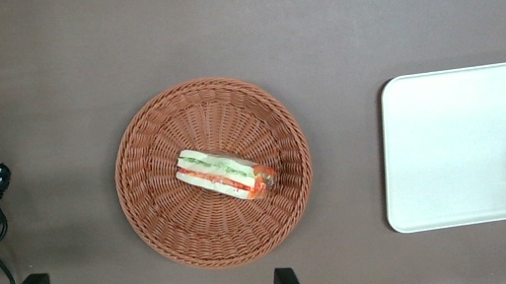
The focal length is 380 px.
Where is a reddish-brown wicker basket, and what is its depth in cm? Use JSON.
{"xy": [152, 201], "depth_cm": 61.8}
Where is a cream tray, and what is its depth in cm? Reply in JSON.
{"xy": [448, 162], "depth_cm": 63.9}
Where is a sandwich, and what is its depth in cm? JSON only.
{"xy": [223, 174], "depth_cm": 52.9}
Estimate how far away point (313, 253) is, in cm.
66.0
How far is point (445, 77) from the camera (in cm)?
61.4
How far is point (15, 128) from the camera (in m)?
0.607
